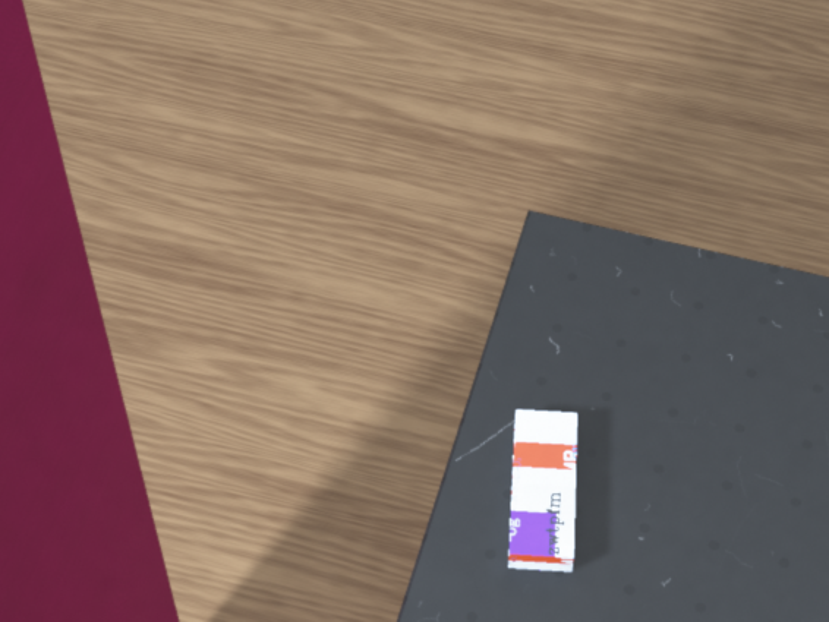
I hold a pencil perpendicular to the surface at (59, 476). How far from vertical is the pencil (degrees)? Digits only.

90

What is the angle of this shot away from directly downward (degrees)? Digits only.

35

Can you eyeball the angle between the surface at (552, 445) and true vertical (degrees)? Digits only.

90

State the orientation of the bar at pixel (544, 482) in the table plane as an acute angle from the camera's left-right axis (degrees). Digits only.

86

